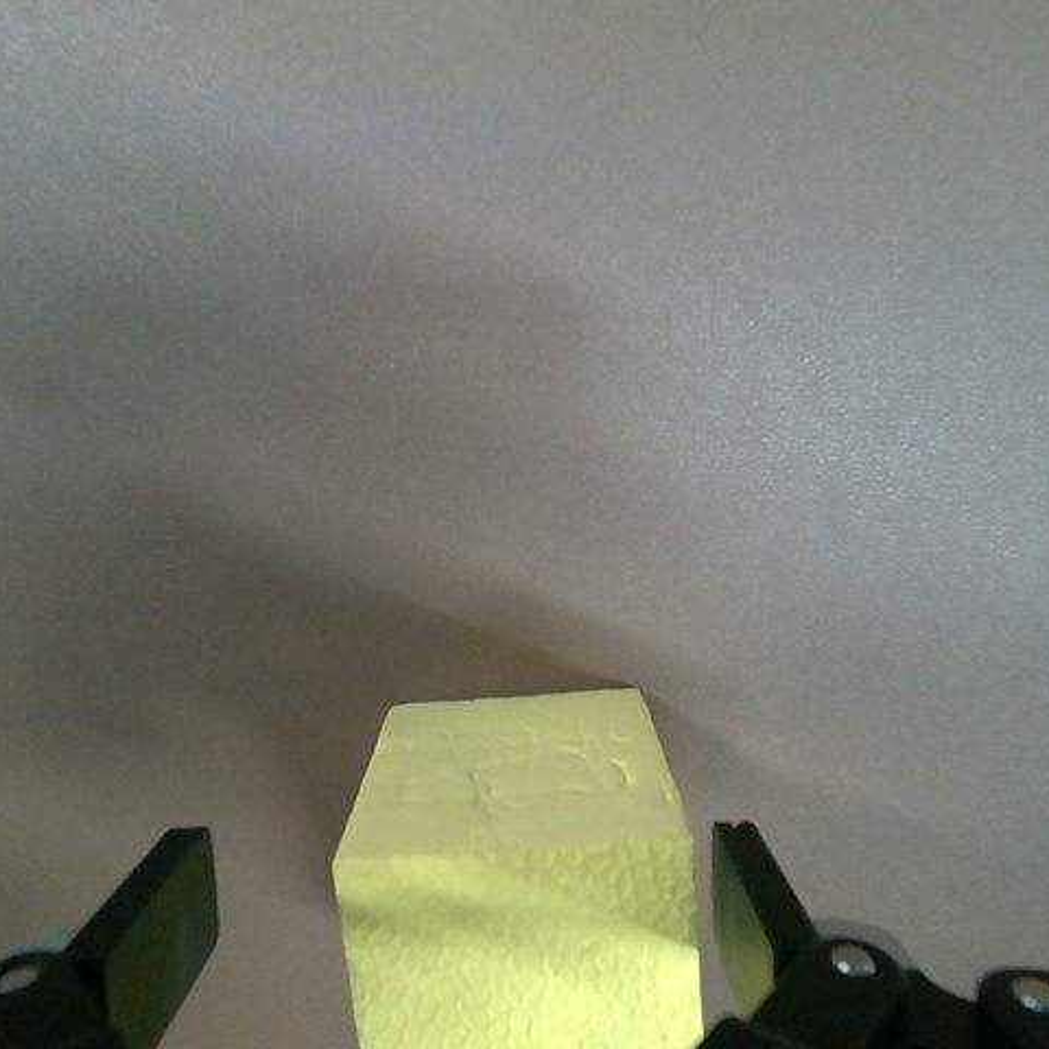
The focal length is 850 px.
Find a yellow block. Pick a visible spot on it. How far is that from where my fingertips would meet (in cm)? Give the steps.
Where the fingertips would meet: at (465, 835), depth: about 16.4 cm
Yellow block: at (512, 868), depth: about 13.6 cm
Forward = object depth - fingertip depth = 13.6 - 16.4 = -2.8 cm
Right of the fingertips: about 0.9 cm
Down from the fingertips: about -0.5 cm
Straight-line distance = sqrt(forward^2 + right^2 + down^2) = sqrt((-2.8)^2 + 0.9^2 + (-0.5)^2) = 3.0 cm
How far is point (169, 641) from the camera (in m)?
0.19
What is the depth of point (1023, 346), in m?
0.18
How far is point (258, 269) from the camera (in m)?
0.18
